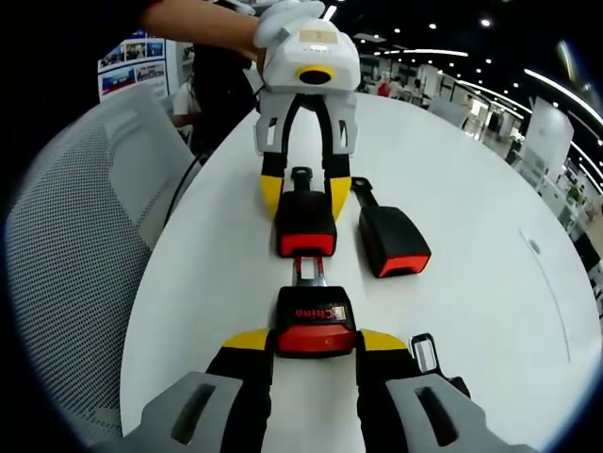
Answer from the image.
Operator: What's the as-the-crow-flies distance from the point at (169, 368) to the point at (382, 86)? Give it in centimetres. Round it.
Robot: I'd say 525 cm.
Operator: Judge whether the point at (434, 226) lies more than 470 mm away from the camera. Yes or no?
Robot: no
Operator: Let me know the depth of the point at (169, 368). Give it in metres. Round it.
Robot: Close to 0.10 m.
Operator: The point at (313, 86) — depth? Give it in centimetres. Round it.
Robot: Estimated at 13 cm.
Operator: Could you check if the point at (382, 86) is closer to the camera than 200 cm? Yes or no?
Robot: no
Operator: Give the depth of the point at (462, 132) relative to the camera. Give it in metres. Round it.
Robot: 0.77 m from the camera.
